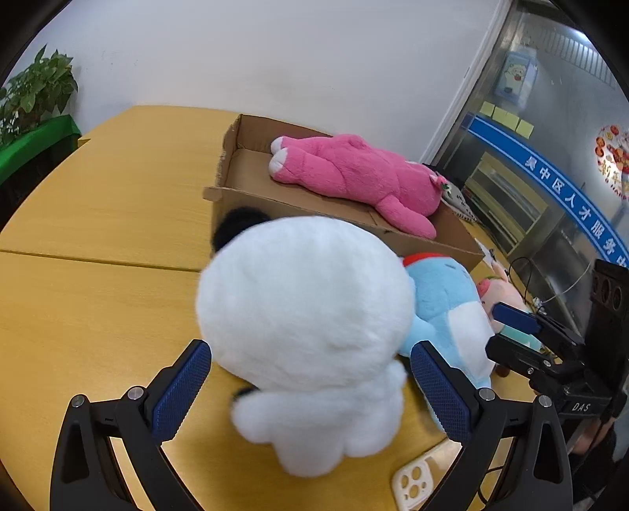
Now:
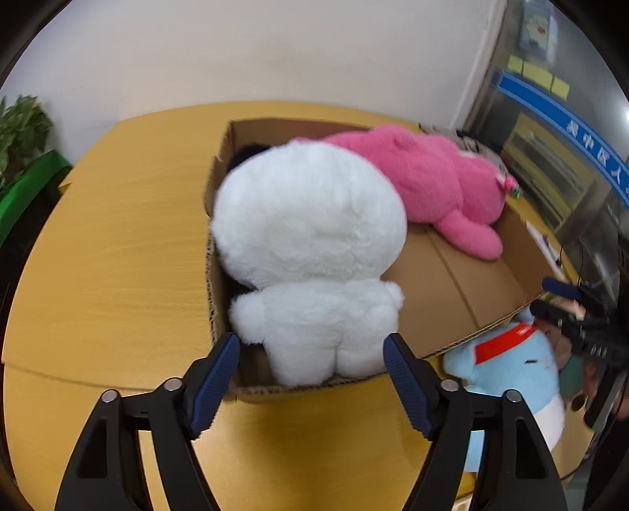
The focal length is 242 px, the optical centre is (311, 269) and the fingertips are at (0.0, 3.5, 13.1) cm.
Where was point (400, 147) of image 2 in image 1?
[352, 145]
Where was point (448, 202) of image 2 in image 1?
[385, 187]
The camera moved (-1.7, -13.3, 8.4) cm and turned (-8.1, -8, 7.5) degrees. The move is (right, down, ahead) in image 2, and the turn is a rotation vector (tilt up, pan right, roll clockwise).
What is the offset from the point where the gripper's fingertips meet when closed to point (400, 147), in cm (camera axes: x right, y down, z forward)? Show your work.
In image 1: (352, 145)
Lens distortion: too large to triangulate
Depth ≈ 24.3 cm
Right of the camera ≈ 10.4 cm
Down from the camera ≈ -14.2 cm
Offset = (right, down, depth) - fingertips = (10.4, -14.2, 24.3) - (0.0, 3.5, 13.1) = (10.4, -17.7, 11.2) cm
Between the fingers? no
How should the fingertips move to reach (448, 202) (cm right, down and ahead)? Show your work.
In image 1: (385, 187)
Lens distortion: significant, but it mostly cancels in the depth
With the camera's turn undone = (385, 187) rotated by (8.1, 8, -7.5) degrees = (415, 128)
Disparity in y = 128 - 202 = -74 px
Pixels from centre = 128 - 269 = -141 px
Depth = (focal length · move down - pixels from centre · move ahead) / disparity = (242 · (-13.3) - (-141) · 8.4) / (-74) = (-3218.6 - (-1184.4)) / (-74) = -2034.2 / (-74) = 27.5 cm
Right of the camera ≈ 18.2 cm
Down from the camera ≈ -9.0 cm
Offset = (right, down, depth) - fingertips = (18.2, -9.0, 27.5) - (0.0, 3.5, 13.1) = (18.2, -12.5, 14.4) cm
Between the fingers? no
